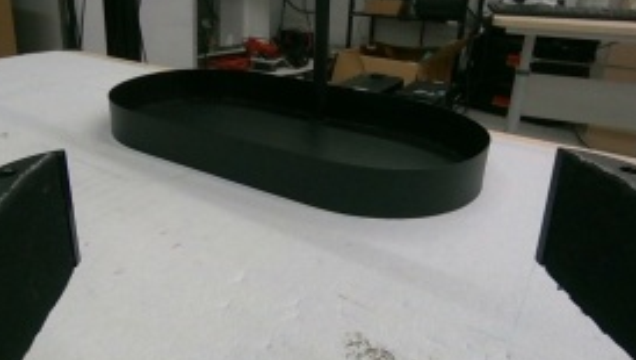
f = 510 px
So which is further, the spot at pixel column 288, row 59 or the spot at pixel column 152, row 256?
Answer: The spot at pixel column 288, row 59.
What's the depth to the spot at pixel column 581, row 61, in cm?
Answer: 229 cm.
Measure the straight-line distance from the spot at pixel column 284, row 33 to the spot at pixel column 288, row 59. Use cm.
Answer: 36 cm.
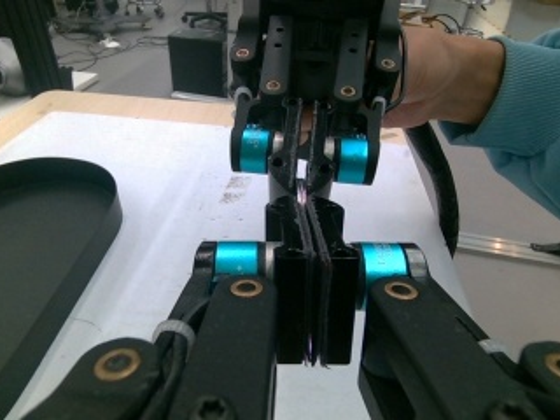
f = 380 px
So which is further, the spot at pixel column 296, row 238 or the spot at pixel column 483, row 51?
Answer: The spot at pixel column 483, row 51.
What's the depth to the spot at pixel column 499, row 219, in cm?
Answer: 135 cm.
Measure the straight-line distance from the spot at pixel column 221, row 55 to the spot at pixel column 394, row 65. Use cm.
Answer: 204 cm.
